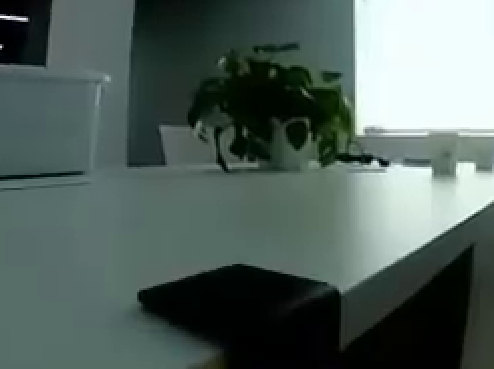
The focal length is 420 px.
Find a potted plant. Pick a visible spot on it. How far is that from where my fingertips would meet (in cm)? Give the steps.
Where the fingertips would meet: at (300, 338), depth ≈ 12.4 cm
Potted plant: at (262, 100), depth ≈ 98.1 cm
Forward = object depth - fingertip depth = 98.1 - 12.4 = 85.7 cm
Right of the fingertips ≈ -10.7 cm
Down from the fingertips ≈ -23.3 cm
Total distance = √(forward² + right² + down²) = √(85.7² + (-10.7)² + (-23.3)²) = 89.5 cm
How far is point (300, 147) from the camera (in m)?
0.97
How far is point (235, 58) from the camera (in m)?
1.03
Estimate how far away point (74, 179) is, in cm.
71.6
